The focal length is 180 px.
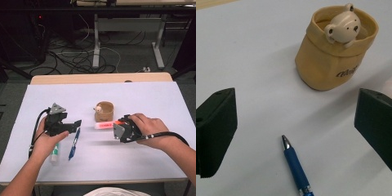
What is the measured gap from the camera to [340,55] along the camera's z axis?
0.188 meters

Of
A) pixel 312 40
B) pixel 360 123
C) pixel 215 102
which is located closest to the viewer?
pixel 215 102

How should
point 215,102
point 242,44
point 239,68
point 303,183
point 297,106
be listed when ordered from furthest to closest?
point 242,44
point 239,68
point 297,106
point 303,183
point 215,102

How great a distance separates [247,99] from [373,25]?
6.74 inches

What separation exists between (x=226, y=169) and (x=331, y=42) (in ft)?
0.527

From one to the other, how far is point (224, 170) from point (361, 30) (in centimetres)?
22.2

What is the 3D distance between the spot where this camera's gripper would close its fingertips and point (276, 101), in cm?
11.1

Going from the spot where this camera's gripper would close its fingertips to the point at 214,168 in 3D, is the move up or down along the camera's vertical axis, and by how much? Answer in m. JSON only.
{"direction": "down", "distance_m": 0.029}

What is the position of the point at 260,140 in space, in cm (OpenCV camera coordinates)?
(-3.6, 4.5, 19.0)

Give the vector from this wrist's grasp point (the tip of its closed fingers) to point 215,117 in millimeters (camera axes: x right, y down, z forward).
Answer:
(-38, 6, -37)

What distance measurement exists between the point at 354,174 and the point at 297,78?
0.136 meters

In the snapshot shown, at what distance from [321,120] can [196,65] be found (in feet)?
0.594

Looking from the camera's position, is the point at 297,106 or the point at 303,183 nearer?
the point at 303,183

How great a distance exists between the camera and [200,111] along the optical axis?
0.248ft

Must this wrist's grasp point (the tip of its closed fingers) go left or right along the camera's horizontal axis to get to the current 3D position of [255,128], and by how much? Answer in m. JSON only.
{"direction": "left", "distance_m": 0.047}

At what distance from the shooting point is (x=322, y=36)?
0.598 feet

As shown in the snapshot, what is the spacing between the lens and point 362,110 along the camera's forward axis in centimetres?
10.1

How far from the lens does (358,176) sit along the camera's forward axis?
18.3 cm

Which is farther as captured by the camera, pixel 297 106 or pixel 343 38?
pixel 297 106

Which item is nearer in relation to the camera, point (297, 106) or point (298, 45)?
point (297, 106)

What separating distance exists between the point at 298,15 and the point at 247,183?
0.293 m

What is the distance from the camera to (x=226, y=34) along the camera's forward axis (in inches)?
10.91

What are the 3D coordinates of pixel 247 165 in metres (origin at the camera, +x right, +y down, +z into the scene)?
(-0.047, 0.067, 0.173)

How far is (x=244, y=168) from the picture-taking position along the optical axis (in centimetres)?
17.1

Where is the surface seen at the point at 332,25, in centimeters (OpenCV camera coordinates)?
(3.4, -6.4, 15.9)

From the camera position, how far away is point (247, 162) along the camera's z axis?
0.572 ft

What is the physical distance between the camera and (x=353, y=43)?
7.13 inches
